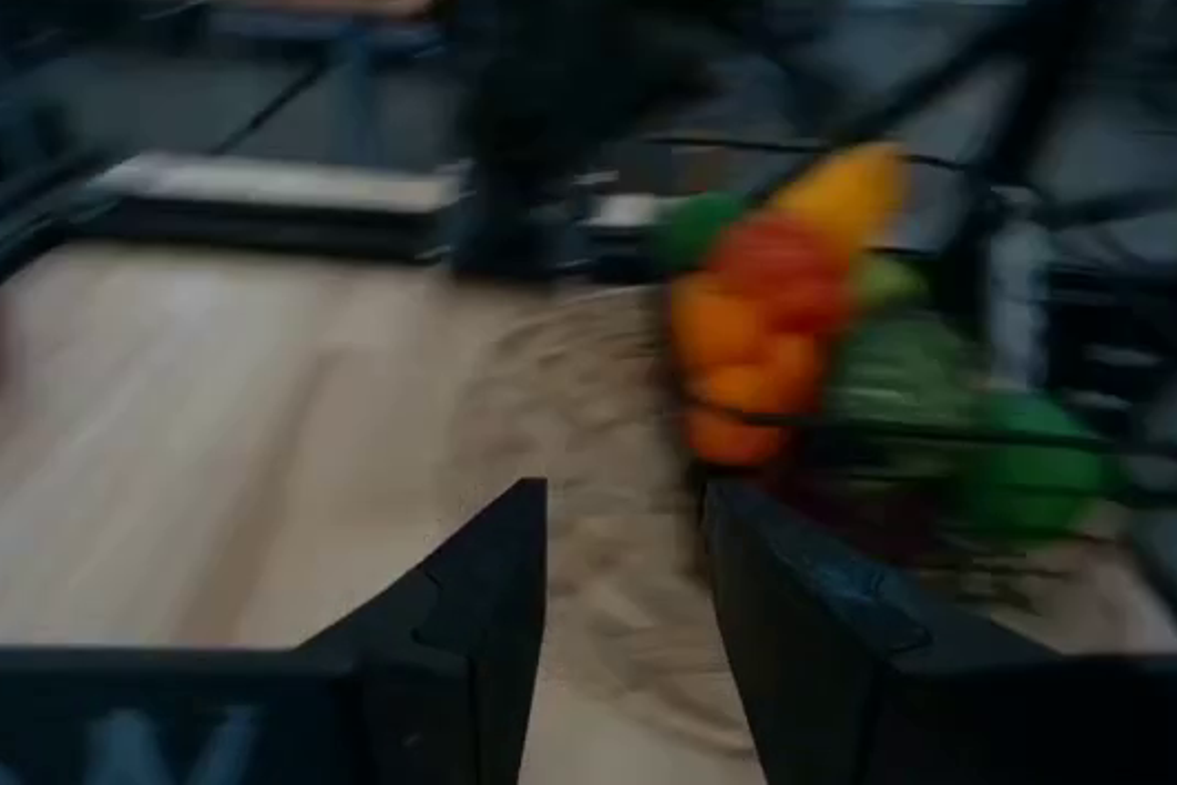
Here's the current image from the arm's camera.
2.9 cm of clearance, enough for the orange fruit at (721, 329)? no
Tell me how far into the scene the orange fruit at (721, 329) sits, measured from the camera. 32.3 cm
